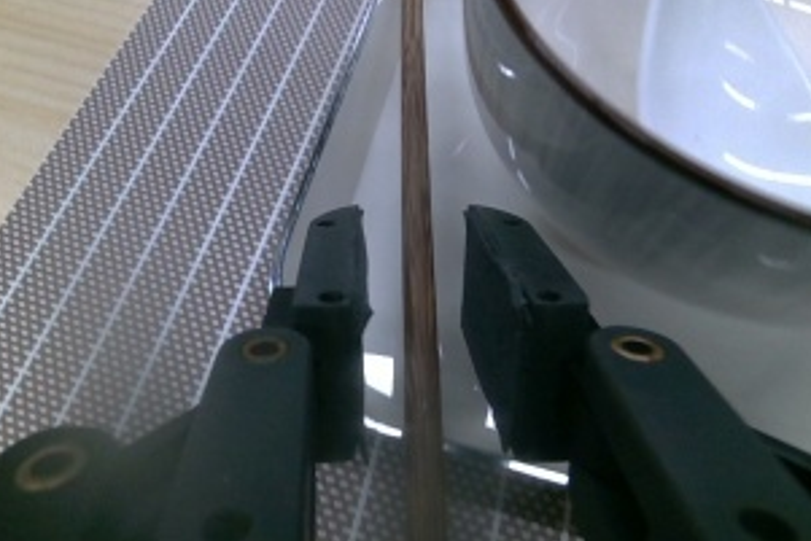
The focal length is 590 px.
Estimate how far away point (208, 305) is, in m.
0.130
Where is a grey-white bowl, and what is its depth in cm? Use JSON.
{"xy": [602, 152], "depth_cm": 7.5}
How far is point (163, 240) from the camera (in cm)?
13.8
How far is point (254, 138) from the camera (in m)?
0.153
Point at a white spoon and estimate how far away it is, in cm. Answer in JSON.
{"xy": [734, 47], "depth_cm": 11.9}
